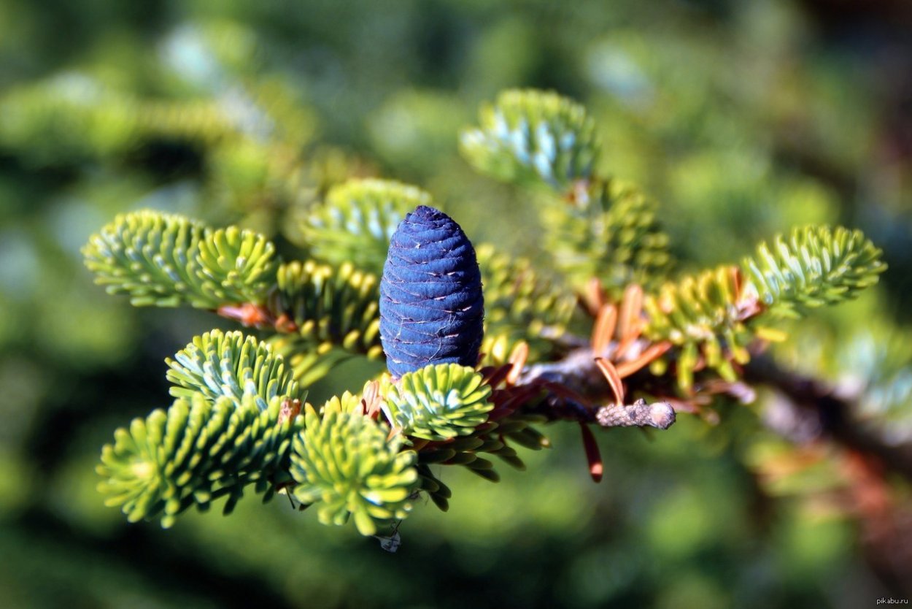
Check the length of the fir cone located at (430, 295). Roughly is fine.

2 inches

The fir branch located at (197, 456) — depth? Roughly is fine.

14 inches

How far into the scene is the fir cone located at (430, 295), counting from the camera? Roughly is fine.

16 inches

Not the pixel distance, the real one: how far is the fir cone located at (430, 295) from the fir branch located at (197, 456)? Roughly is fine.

4 inches

